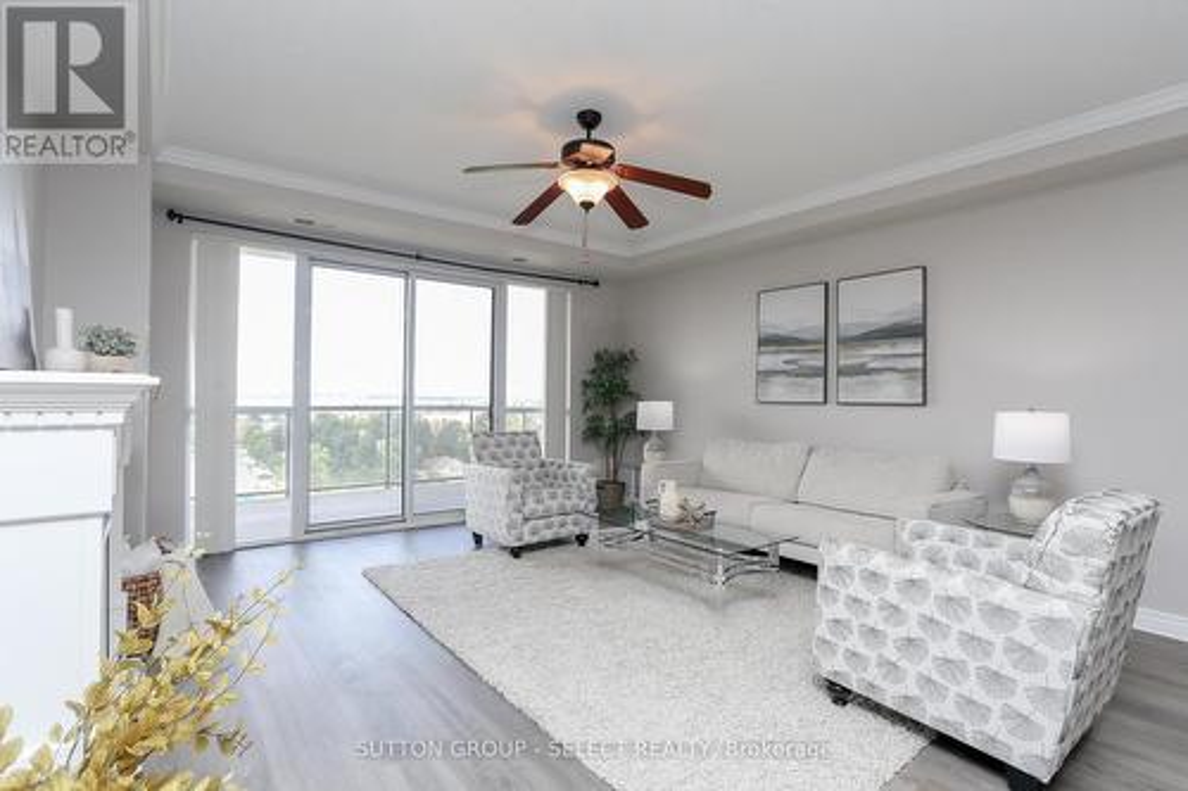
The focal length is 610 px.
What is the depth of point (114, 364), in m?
2.32
